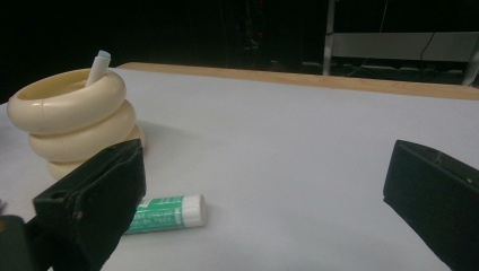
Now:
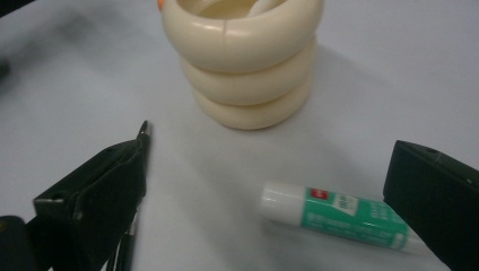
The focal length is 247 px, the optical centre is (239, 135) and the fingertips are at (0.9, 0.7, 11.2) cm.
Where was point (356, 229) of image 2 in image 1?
[149, 216]
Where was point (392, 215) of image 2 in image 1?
[173, 199]
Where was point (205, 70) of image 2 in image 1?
[41, 137]
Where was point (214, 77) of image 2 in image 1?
[47, 140]
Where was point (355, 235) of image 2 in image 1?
[150, 222]
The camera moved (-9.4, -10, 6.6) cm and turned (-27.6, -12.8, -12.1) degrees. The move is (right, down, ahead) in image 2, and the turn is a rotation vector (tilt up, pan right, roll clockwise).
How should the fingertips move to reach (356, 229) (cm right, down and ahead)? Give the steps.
Match in image 1: (149, 216)
Lens distortion: small
Without the rotation = (149, 216) rotated by (27.6, 12.8, 12.1) degrees = (208, 80)
Disparity in y = 80 - 229 = -149 px
Pixels from centre = 80 - 135 = -55 px
Depth = (focal length × move down - pixels from centre × move ahead) / disparity = (247 × (-10) - (-55) × 6.6) / (-149) = (-2470 - (-363)) / (-149) = -2107 / (-149) = 14.1 cm
Right of the camera = (x - centre x) × depth / focal length = (356 - 239) × 14.1 / 247 = 6.7 cm
Down from the camera = (y - centre y) × depth / focal length = (229 - 135) × 14.1 / 247 = 5.4 cm
Offset = (right, down, depth) - fingertips = (6.7, 5.4, 14.1) - (0.9, 0.7, 11.2) = (5.8, 4.7, 2.9) cm
If I closed now, would that point be between the fingertips? no
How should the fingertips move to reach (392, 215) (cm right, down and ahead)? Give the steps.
Match in image 1: (173, 199)
Lens distortion: small
Without the rotation = (173, 199) rotated by (27.6, 12.8, 12.1) degrees = (231, 69)
Disparity in x = 231 - 392 = -161 px
Pixels from centre = 231 - 239 = -8 px
Depth = (focal length × move right - pixels from centre × move ahead) / disparity = (247 × (-9.4) - (-8) × 6.6) / (-161) = (-2321.8 - (-52.8)) / (-161) = -2269 / (-161) = 14.1 cm
Right of the camera ≈ 8.9 cm
Down from the camera ≈ 4.6 cm
Offset = (right, down, depth) - fingertips = (8.9, 4.6, 14.1) - (0.9, 0.7, 11.2) = (8.0, 3.9, 2.9) cm
If I closed now, would that point be between the fingertips? no
